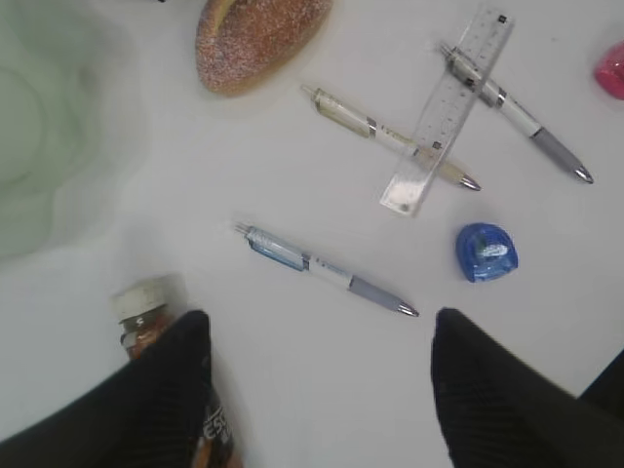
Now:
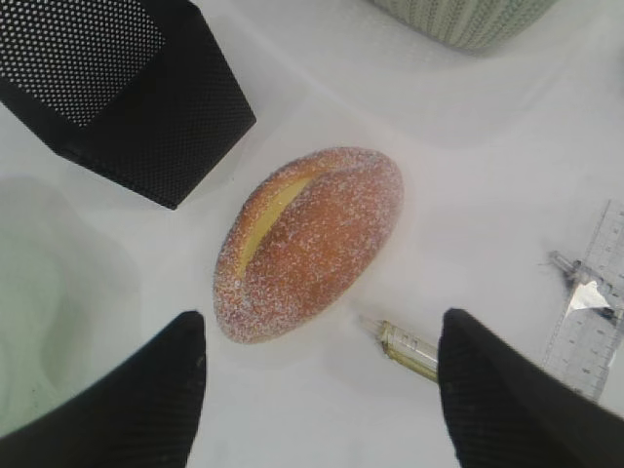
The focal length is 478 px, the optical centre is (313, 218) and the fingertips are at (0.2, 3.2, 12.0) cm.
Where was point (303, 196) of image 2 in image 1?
out of view
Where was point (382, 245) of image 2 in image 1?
[315, 18]
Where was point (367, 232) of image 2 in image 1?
[303, 3]
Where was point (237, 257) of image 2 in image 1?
[212, 19]
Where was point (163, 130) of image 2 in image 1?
out of view
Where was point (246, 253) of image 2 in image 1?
[219, 15]
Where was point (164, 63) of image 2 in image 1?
out of view
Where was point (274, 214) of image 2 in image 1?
out of view
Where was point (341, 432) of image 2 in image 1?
[286, 163]
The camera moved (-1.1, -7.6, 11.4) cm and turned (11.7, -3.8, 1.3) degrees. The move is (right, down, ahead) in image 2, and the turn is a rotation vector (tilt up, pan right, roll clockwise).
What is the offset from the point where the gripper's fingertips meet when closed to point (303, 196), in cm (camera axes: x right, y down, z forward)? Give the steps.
In image 1: out of view, so can't triangulate
Depth by eye ≈ 20.4 cm
Right of the camera = (x - centre x) * depth / focal length = (303 - 313) * 20.4 / 478 = -0.4 cm
Down from the camera = (y - centre y) * depth / focal length = (196 - 218) * 20.4 / 478 = -0.9 cm
From the fingertips = (right, down, depth) - fingertips = (-0.4, -0.9, 20.4) - (0.2, 3.2, 12.0) = (-0.6, -4.1, 8.4) cm
Would the fingertips close on that exact spot? no
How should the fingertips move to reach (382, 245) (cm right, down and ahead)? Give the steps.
In image 1: (315, 18)
Lens distortion: small
With the camera's turn undone = (315, 18) rotated by (-11.7, 3.8, -1.3) degrees = (343, 124)
Parallax in y = 124 - 245 = -121 px
Pixels from centre = 124 - 218 = -94 px
Depth = (focal length * move down - pixels from centre * move ahead) / parallax = (478 * (-7.6) - (-94) * 11.4) / (-121) = (-3632.8 - (-1071.6)) / (-121) = -2561.2 / (-121) = 21.2 cm
Right of the camera = (x - centre x) * depth / focal length = (382 - 313) * 21.2 / 478 = 3.1 cm
Down from the camera = (y - centre y) * depth / focal length = (245 - 218) * 21.2 / 478 = 1.2 cm
From the fingertips = (right, down, depth) - fingertips = (3.1, 1.2, 21.2) - (0.2, 3.2, 12.0) = (2.9, -2.0, 9.2) cm
Would the fingertips close on that exact spot? no
